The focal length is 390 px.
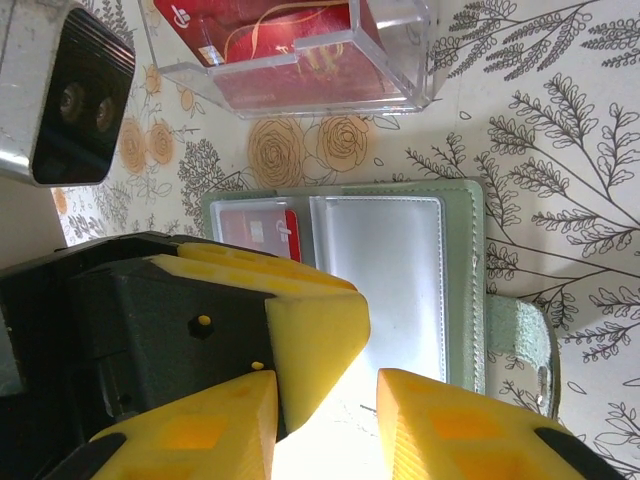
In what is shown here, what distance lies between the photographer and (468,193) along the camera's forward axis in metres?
0.138

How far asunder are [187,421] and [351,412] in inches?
5.65

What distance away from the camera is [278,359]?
9.2 centimetres

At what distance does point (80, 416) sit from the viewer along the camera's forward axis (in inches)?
3.71

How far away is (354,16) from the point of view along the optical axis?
0.335 feet

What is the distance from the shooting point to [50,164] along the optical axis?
0.320ft

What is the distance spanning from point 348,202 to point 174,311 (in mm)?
92

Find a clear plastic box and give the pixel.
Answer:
(290, 50)

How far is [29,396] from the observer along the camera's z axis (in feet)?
0.267

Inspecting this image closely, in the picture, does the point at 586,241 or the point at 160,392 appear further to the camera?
the point at 586,241

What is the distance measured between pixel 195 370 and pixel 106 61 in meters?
0.087

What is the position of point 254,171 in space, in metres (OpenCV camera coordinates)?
(-0.036, -0.036, 0.205)

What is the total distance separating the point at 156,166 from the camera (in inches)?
10.47

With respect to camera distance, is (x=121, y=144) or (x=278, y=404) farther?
(x=121, y=144)

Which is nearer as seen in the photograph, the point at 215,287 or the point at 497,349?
the point at 215,287

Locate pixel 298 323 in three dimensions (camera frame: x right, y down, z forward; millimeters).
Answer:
(-6, 20, 94)

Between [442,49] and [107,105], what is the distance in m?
0.109

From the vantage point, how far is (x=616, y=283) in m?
0.116
